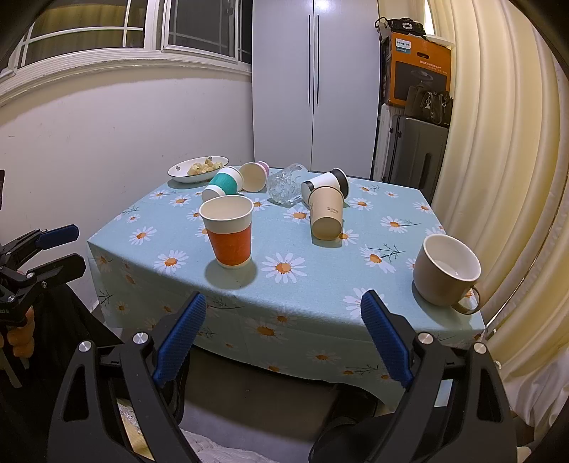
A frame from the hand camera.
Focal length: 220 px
| breadth of the beige paper cup at (326,201) | 5.5 cm |
| viewer distance to the beige paper cup at (326,201) | 37.3 cm |
| the orange-banded paper cup at (230,206) length estimate | 10.4 cm |
| the orange-banded paper cup at (230,206) width estimate | 5.9 cm |
| distance from camera to the teal-banded cup at (228,180) | 46.9 cm |
